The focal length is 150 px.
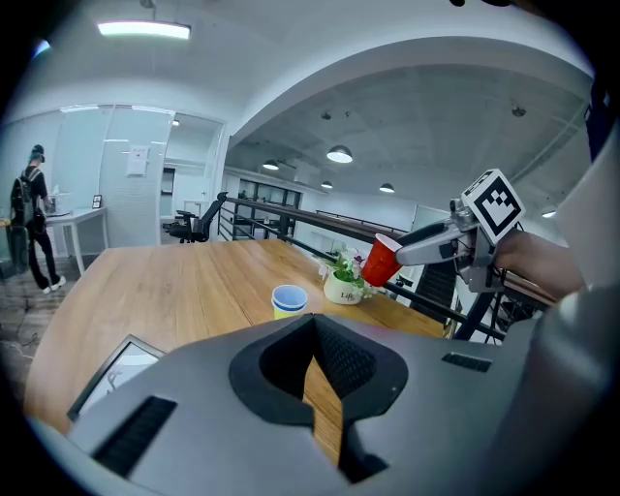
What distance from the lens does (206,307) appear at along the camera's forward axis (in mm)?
308

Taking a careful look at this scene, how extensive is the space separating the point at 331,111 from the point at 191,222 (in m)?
3.59

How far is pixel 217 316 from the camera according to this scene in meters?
0.29

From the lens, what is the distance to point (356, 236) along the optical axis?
0.74 m

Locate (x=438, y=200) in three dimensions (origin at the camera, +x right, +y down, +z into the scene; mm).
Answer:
(4386, -1599, 4003)

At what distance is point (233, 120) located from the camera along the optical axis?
6.885ft

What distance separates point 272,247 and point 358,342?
816mm

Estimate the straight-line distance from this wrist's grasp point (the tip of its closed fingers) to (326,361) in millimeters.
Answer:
36

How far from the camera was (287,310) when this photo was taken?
0.27 metres

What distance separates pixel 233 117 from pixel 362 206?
5.23m

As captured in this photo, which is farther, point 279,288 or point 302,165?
point 302,165

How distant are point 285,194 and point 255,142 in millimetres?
2429

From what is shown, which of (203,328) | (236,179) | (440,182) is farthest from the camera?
(236,179)

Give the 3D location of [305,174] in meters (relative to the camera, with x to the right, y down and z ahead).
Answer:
(-0.229, -3.000, 5.784)

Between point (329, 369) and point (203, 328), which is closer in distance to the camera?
point (329, 369)

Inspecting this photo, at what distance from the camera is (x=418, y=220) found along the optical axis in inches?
191.89

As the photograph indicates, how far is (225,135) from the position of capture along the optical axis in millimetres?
2131

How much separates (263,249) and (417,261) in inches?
28.40

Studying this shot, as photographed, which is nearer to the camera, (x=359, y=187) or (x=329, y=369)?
(x=329, y=369)

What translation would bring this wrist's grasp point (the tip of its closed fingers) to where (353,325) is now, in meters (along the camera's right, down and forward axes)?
(0.020, -0.002, -0.022)

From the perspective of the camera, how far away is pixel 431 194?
410.0cm

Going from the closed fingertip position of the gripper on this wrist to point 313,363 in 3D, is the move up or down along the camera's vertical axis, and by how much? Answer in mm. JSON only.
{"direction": "down", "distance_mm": 174}

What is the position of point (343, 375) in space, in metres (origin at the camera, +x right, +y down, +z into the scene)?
(0.019, 0.075, 0.068)

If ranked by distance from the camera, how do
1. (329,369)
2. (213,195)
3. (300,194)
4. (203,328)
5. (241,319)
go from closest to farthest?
(329,369), (203,328), (241,319), (213,195), (300,194)

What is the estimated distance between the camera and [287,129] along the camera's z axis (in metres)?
3.58

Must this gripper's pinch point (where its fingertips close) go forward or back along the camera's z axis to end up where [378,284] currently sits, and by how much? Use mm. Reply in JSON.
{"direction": "forward", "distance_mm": 123}

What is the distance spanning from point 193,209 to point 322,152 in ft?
15.41
